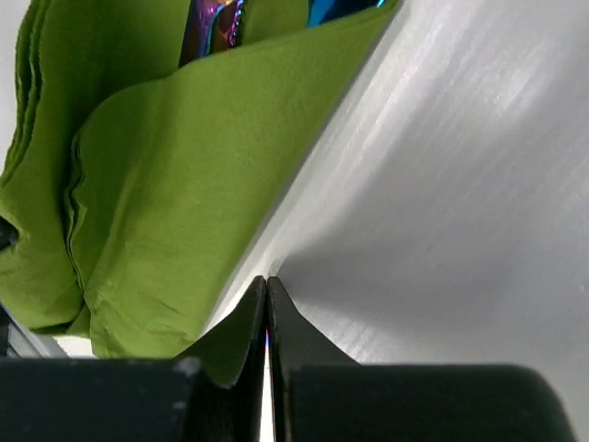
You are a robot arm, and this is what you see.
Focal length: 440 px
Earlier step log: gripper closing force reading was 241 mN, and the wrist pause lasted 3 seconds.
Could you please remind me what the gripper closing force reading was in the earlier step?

The gripper closing force reading was 241 mN.

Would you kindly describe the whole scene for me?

A green fabric item with folded layers fills the left side of the view, and shiny purple and blue items are partly visible at the top. The right side is a mostly empty, light grey surface with soft shadows. The dark fingers of a gripper reach in from the bottom edge.

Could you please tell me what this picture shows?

It shows a folded green cloth on a pale, smooth surface, with a dark gripper at the bottom edge and some shiny, colourful items partly visible at the top.

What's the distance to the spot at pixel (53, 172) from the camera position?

about 115 mm

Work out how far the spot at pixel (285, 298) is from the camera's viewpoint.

about 122 mm

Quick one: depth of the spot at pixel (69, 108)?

about 119 mm

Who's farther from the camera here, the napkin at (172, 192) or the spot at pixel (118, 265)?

the spot at pixel (118, 265)

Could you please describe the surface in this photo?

It is a smooth, pale grey surface with soft shadows and a slight sheen.

